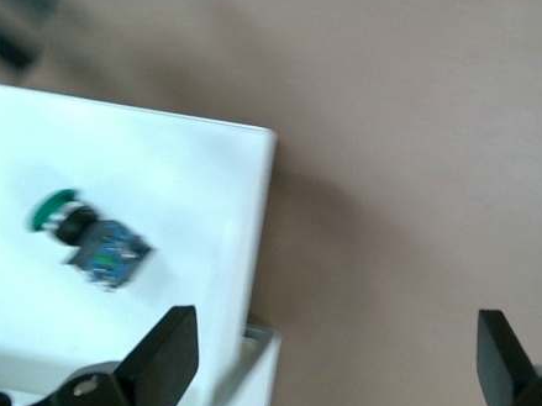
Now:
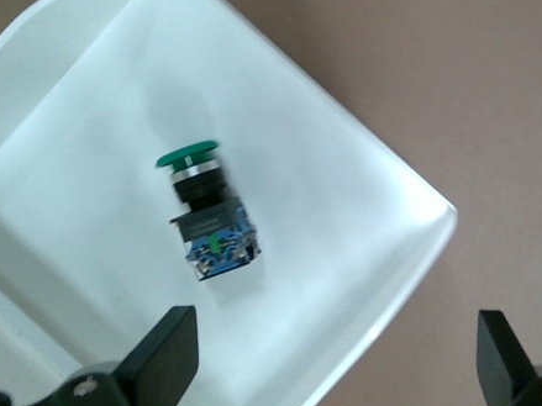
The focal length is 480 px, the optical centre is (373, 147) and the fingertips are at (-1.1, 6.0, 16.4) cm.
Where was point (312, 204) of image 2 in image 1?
[171, 191]
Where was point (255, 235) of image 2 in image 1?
[139, 239]
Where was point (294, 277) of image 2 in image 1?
[193, 251]
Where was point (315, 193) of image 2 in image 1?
[173, 185]
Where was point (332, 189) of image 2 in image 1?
[187, 174]
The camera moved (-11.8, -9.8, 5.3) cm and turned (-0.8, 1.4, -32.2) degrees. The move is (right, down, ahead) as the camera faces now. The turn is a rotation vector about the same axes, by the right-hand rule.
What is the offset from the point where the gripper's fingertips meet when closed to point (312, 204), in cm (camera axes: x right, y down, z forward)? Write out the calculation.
In image 1: (171, 191)
Lens distortion: small
Corrected for the turn = (171, 191) rotated by (0.8, -1.4, 32.2) degrees = (167, 66)
Disparity in x = 167 − 312 = -145 px
Pixels from centre = 167 − 373 = -206 px
Depth = (focal length × move right − pixels from centre × move ahead) / disparity = (480 × (-11.8) − (-206) × 5.3) / (-145) = (-5664 − (-1091.8)) / (-145) = -4572.2 / (-145) = 31.5 cm
Right of the camera = (x − centre x) × depth / focal length = (312 − 373) × 31.5 / 480 = -4.0 cm
Down from the camera = (y − centre y) × depth / focal length = (204 − 147) × 31.5 / 480 = 3.7 cm
From the fingertips = (right, down, depth) − fingertips = (-4.0, 3.7, 31.5) − (-1.1, 6.0, 16.4) = (-2.9, -2.3, 15.1) cm
Between the fingers? no
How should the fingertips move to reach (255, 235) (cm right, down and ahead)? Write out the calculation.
In image 1: (139, 239)
Lens distortion: small
Corrected for the turn = (139, 239) rotated by (0.8, -1.4, 32.2) degrees = (114, 90)
Disparity in y = 90 − 235 = -145 px
Pixels from centre = 90 − 147 = -57 px
Depth = (focal length × move down − pixels from centre × move ahead) / disparity = (480 × (-9.8) − (-57) × 5.3) / (-145) = (-4704 − (-302.1)) / (-145) = -4401.9 / (-145) = 30.4 cm
Right of the camera = (x − centre x) × depth / focal length = (255 − 373) × 30.4 / 480 = -7.5 cm
Down from the camera = (y − centre y) × depth / focal length = (235 − 147) × 30.4 / 480 = 5.6 cm
From the fingertips = (right, down, depth) − fingertips = (-7.5, 5.6, 30.4) − (-1.1, 6.0, 16.4) = (-6.4, -0.4, 14.0) cm
Between the fingers? no
